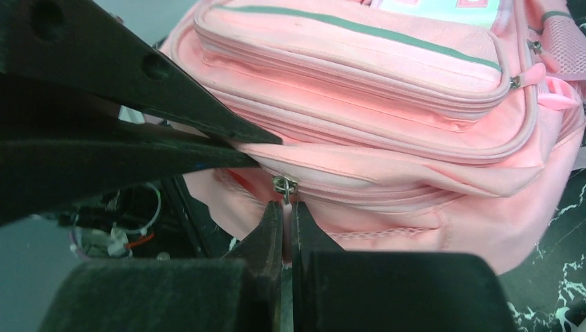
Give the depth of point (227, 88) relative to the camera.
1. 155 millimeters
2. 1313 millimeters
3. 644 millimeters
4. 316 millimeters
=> 1
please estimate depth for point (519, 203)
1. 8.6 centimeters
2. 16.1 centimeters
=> 2
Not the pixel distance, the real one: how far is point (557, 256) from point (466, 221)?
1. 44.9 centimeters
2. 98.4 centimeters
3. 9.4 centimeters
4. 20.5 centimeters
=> 4
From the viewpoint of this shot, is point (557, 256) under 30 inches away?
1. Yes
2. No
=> 1
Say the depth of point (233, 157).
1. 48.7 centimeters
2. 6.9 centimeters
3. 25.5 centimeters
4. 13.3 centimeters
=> 4
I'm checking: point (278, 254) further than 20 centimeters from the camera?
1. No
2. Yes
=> 1
